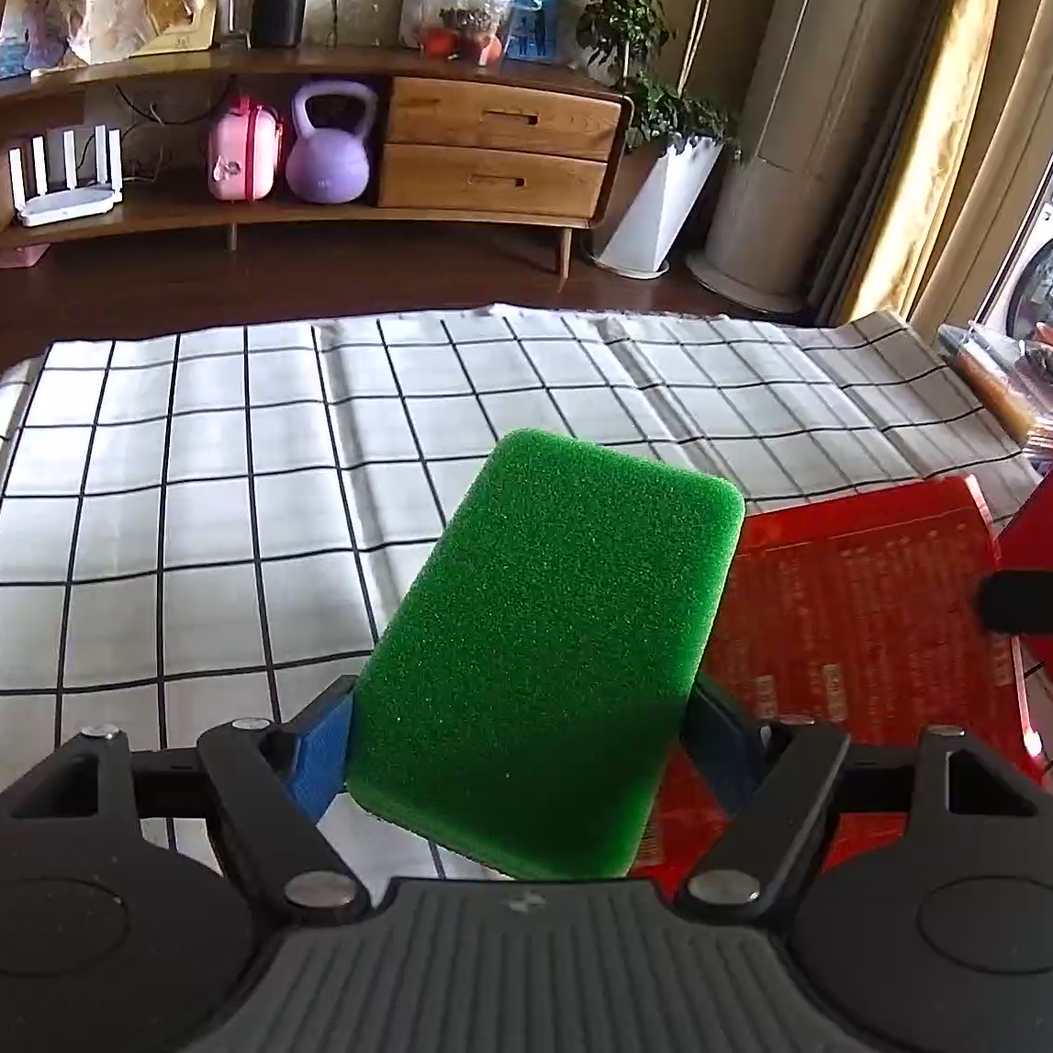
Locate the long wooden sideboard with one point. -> (495, 141)
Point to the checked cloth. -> (164, 509)
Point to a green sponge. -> (550, 646)
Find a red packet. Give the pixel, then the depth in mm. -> (853, 610), 182 mm
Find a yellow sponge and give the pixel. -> I can't spot any yellow sponge.
